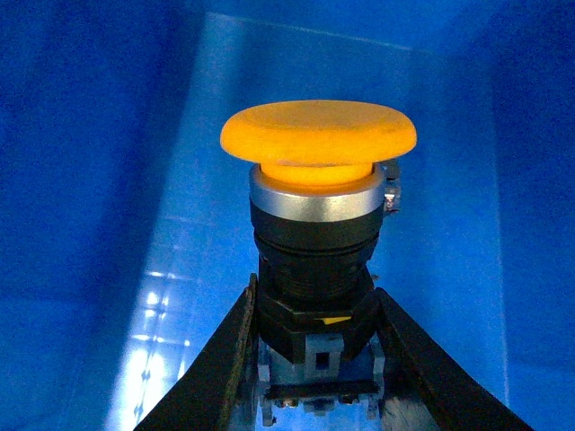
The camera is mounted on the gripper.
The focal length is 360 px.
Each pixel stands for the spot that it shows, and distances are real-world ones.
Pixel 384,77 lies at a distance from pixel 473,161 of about 10.6 centimetres.
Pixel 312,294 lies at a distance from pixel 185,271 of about 19.2 centimetres.
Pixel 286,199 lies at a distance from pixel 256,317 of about 3.3 centimetres.
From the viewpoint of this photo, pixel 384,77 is 31.7 centimetres away.
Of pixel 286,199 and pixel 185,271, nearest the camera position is pixel 286,199.
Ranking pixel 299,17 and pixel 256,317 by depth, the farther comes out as pixel 299,17.
